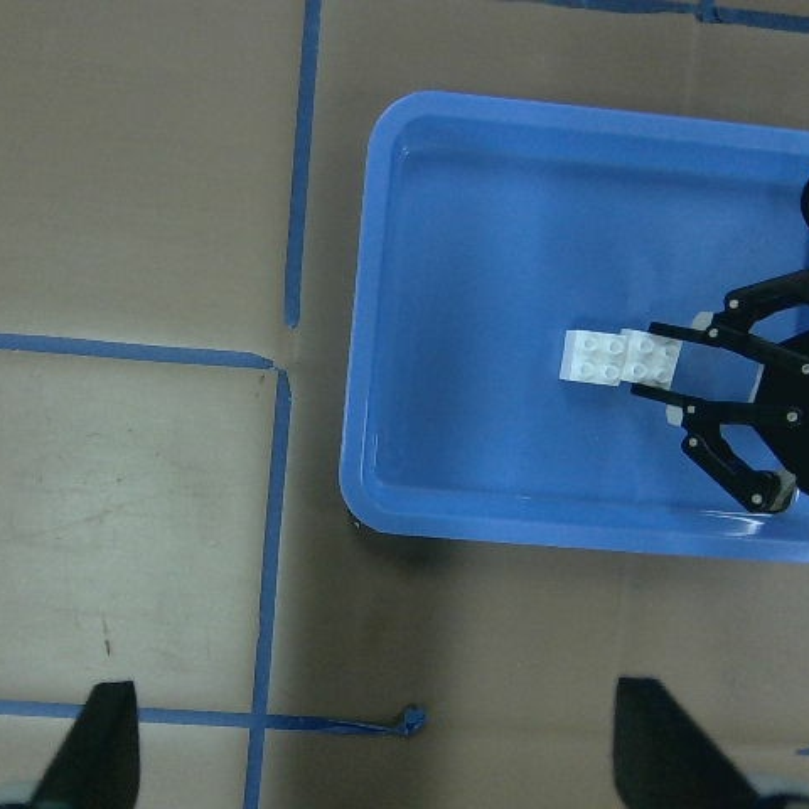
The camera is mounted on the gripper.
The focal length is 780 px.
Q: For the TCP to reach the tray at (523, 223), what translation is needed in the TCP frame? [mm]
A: 115mm right, 136mm up and 358mm forward
